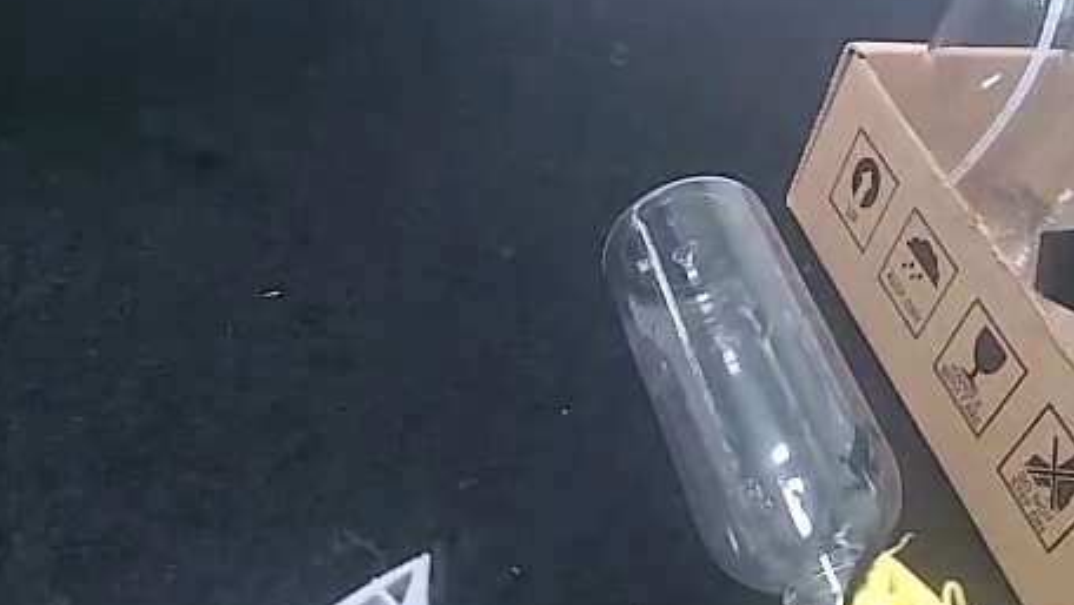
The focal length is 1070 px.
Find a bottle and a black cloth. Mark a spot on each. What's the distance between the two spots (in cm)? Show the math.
Bottle: pixel (787, 469), depth ~ 21.1 cm
Black cloth: pixel (231, 182), depth ~ 26.8 cm
Gap in the image plane ~ 14.5 cm
Depth gap = 26.8 - 21.1 = 5.7 cm
Total distance = sqrt(gap in the image plane**2 + depth gap**2) = sqrt(14.5**2 + 5.7**2) = 15.6 cm
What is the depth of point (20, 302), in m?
0.231
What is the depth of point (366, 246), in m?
0.263
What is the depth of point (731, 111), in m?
0.331
